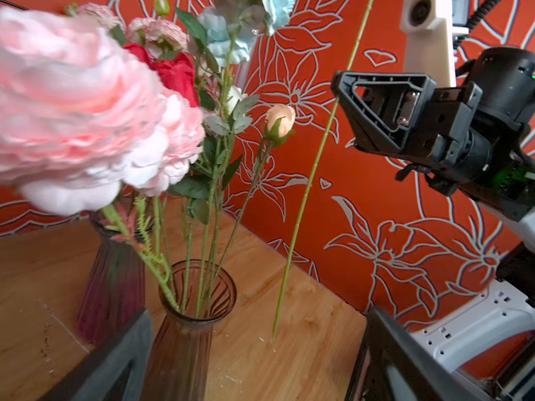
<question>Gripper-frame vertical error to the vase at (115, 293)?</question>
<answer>Shift 24.4 centimetres down.</answer>
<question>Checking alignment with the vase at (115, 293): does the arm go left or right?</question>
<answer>The vase at (115, 293)? left.</answer>
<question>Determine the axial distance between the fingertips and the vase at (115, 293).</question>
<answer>About 21.5 centimetres.</answer>
